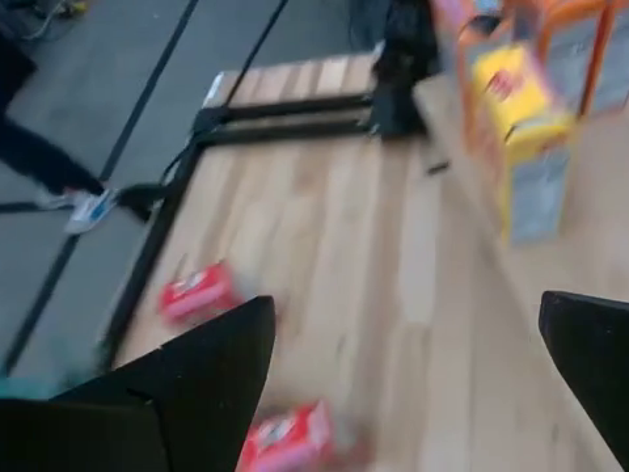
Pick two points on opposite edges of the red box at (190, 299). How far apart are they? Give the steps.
Physical size ≈ 7.7 cm
Endpoints: (161, 312), (232, 282)
Size in pixels = sqrt((232 - 161)^2 + (312 - 282)^2) = 77 px
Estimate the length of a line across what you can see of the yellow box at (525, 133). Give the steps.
Physical size ≈ 14.3 cm
Endpoints: (520, 43), (531, 238)
Size in pixels = sqrt((531 - 520)^2 + (238 - 43)^2) = 195 px
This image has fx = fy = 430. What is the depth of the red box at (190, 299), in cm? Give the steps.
Depth = focal length * physical size / size in pixels = 430 * 7.7 / 77 = 43.0 cm
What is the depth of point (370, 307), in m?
0.512
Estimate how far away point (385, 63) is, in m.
0.557
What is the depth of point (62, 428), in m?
0.048
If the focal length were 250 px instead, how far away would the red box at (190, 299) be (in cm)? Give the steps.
Depth = focal length * physical size / size in pixels = 250 * 7.7 / 77 = 25.0 cm
